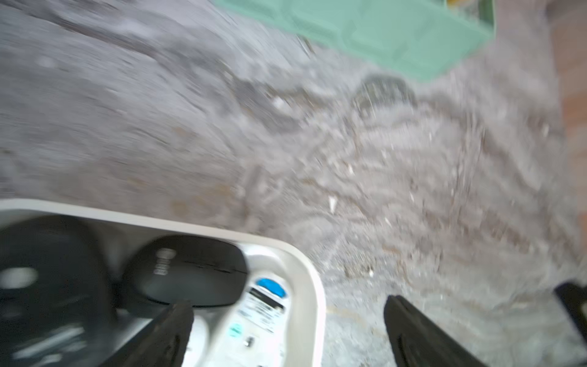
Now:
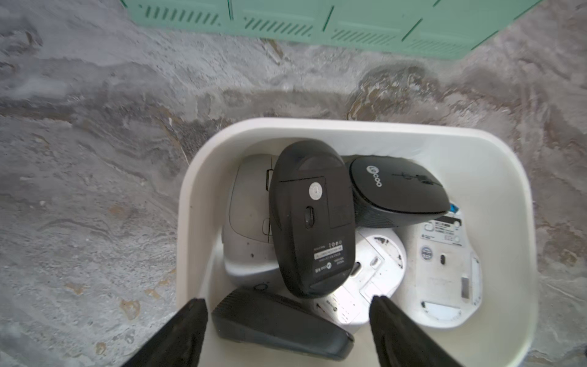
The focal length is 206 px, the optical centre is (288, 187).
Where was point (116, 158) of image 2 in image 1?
[185, 92]
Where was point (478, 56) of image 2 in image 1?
[439, 82]
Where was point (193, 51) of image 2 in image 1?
[250, 32]
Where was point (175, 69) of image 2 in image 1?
[236, 41]
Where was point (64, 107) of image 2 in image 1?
[151, 47]
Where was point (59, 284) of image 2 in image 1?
[125, 176]
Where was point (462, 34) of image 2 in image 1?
[430, 61]
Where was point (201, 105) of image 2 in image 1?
[251, 70]
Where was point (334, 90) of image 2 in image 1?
[345, 81]
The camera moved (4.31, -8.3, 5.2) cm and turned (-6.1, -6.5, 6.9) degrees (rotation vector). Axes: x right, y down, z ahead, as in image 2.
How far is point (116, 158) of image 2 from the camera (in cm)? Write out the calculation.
Same point in image 1: (185, 92)
Lens distortion: small, but non-square pixels can throw off triangulation
Depth ≈ 16.8 cm
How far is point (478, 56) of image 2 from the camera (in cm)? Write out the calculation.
Same point in image 1: (439, 82)
Lens distortion: small, but non-square pixels can throw off triangulation
Depth ≈ 22.9 cm
